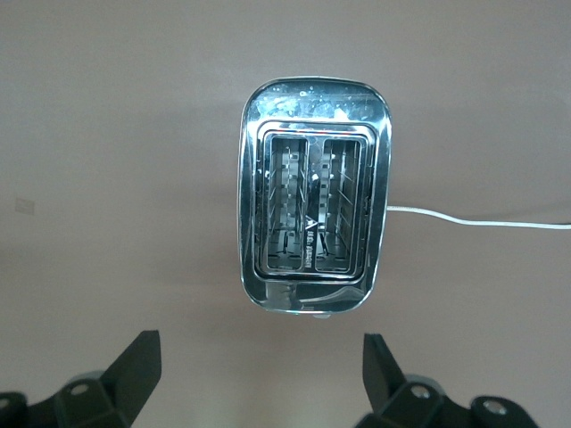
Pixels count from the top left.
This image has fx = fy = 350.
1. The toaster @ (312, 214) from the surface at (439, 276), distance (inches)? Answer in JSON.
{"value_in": 12.6}
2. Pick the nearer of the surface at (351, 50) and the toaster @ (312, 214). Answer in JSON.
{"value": "toaster @ (312, 214)"}
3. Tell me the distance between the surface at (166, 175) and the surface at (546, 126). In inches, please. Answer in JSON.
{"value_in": 22.9}
